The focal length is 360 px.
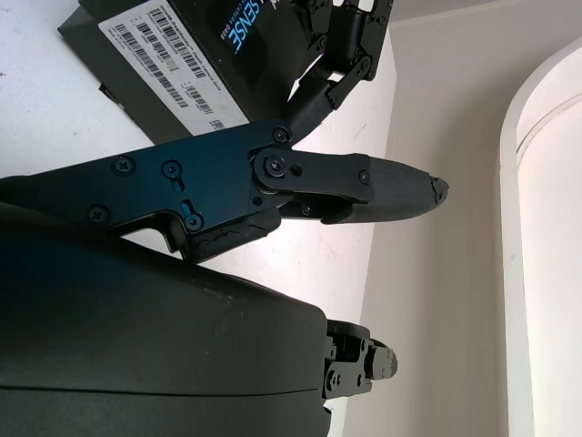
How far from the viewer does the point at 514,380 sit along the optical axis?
464 millimetres

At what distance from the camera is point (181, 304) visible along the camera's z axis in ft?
0.205

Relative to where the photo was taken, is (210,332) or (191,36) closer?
(210,332)

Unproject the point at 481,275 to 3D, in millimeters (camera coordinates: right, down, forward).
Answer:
(330, 100, 640)

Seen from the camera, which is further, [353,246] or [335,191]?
[353,246]

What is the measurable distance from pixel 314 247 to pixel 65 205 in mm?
371

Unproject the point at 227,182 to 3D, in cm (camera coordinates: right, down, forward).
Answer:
(-1.6, -0.8, 8.0)

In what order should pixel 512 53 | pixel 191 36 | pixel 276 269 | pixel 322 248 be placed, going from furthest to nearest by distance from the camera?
pixel 512 53, pixel 322 248, pixel 276 269, pixel 191 36

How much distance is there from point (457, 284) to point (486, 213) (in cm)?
15.4

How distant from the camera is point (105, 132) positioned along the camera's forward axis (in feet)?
0.586

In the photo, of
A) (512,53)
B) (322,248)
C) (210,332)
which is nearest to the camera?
(210,332)

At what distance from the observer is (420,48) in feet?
3.041

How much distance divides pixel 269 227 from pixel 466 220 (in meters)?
0.695

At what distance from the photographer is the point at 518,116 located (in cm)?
63.6

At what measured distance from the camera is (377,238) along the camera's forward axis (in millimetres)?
742

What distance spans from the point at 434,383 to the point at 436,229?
28.3 centimetres

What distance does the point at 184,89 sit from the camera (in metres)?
0.164

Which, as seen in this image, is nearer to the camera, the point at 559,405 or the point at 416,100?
the point at 559,405

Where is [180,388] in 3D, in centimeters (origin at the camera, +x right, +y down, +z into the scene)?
(-2.0, 2.9, 6.2)

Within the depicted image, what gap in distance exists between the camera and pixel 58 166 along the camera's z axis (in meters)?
0.159

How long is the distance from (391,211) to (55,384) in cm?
8.4

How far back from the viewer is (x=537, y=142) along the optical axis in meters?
0.714

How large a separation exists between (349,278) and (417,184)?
17.87 inches
